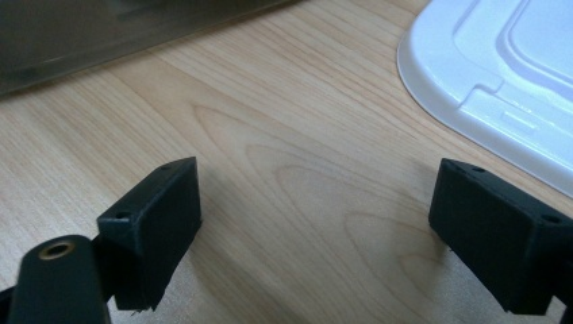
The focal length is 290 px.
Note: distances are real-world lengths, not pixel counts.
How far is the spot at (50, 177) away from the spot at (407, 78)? 5.9 inches
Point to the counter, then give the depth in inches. (270, 155), 4.4 inches
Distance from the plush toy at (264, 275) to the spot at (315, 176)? no plush toy visible
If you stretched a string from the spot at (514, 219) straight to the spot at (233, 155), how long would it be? 3.4 inches
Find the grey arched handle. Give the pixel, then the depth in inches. not in frame
